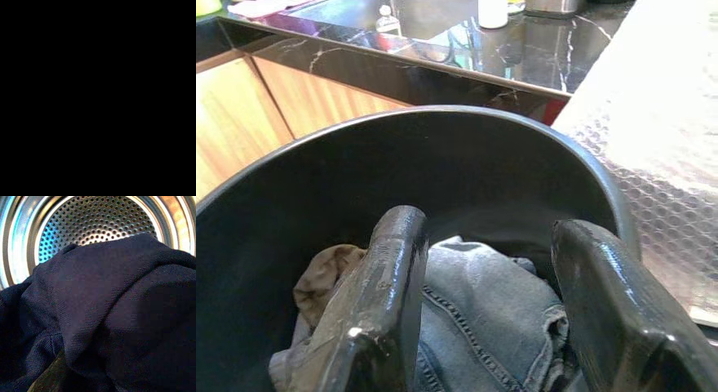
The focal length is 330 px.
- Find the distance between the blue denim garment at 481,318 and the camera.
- Roughly 12.6 inches from the viewpoint.
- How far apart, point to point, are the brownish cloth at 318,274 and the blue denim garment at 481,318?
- About 6.5 inches, straight-line.
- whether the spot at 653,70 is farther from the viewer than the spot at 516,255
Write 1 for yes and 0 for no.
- 0
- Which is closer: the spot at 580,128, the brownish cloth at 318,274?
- Going with the spot at 580,128.
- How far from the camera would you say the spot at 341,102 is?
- It's about 34.6 inches away.
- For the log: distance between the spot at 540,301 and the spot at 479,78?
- Just about 13.3 inches.
